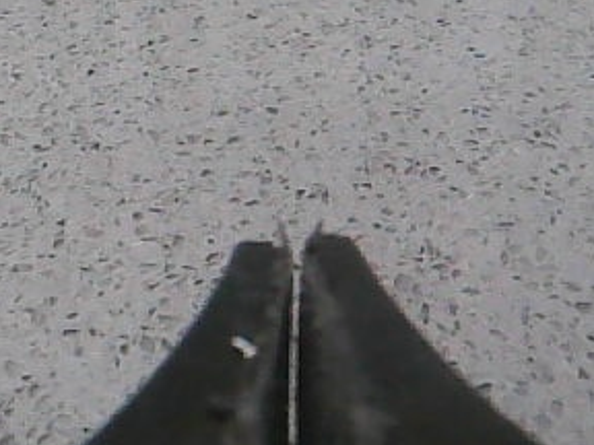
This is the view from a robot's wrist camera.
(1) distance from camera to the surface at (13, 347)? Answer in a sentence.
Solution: By my estimate, the surface at (13, 347) is 0.173 m from the camera.
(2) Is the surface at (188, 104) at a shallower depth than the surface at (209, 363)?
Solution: no
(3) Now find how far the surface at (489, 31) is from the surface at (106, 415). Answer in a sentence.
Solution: A straight line from the surface at (106, 415) to the surface at (489, 31) would be 0.133 m long.
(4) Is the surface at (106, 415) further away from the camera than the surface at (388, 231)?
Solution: no
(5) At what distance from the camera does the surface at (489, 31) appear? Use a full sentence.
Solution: The distance between the camera and the surface at (489, 31) comes out to 0.242 m.
